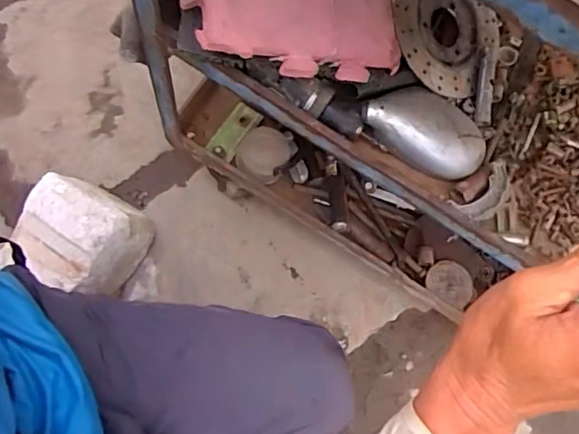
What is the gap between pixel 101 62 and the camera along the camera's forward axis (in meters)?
1.05

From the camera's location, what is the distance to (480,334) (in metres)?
0.29

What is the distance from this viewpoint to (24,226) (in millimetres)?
849

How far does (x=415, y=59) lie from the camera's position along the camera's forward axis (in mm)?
614

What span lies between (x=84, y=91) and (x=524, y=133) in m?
0.79

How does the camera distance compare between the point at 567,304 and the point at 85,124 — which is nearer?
the point at 567,304

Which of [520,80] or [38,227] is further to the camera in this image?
[38,227]

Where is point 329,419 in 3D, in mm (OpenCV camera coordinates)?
(49, 248, 652)

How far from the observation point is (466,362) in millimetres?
295

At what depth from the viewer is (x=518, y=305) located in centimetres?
27.2

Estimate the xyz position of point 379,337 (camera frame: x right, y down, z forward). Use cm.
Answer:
(16.4, 22.0, 97.0)

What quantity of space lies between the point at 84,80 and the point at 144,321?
605mm

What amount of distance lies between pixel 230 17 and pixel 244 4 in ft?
0.08

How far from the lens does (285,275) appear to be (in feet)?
3.18

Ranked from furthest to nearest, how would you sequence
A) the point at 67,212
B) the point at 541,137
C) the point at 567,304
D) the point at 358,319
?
1. the point at 358,319
2. the point at 67,212
3. the point at 541,137
4. the point at 567,304

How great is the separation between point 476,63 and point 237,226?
50.1cm

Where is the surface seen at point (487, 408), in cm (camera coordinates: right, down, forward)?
(11.0, 10.6, 29.4)

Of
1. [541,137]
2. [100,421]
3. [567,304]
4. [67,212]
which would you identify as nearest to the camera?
[567,304]

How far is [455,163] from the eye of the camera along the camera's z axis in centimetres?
61.3

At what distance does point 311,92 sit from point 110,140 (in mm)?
550

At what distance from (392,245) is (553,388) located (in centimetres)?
63.0

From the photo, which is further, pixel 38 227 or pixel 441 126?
pixel 38 227

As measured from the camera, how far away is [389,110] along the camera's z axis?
0.59 meters
